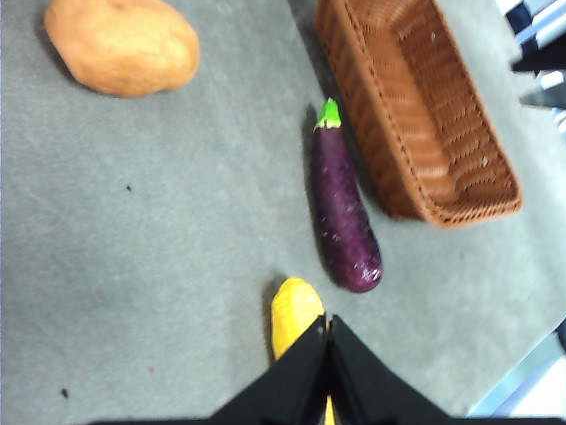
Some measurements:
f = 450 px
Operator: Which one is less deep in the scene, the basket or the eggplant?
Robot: the eggplant
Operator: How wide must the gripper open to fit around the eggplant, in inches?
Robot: 1.5 inches
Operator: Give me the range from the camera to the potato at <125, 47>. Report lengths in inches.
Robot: 10.2 inches
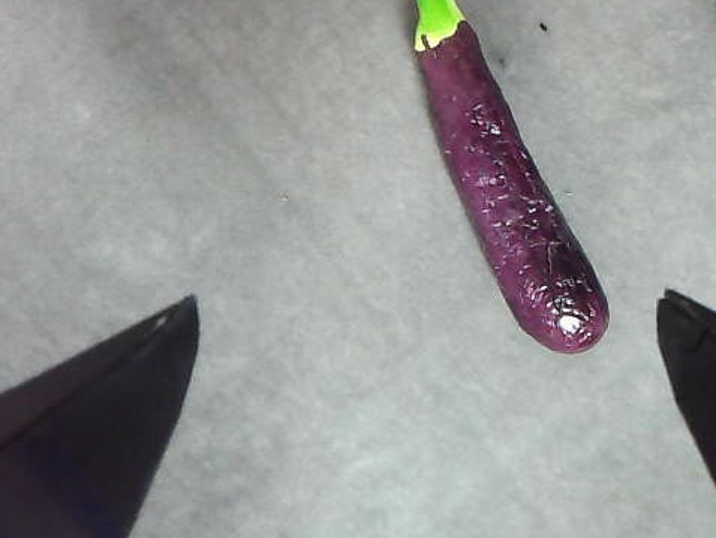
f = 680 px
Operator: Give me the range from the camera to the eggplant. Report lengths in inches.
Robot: 11.1 inches
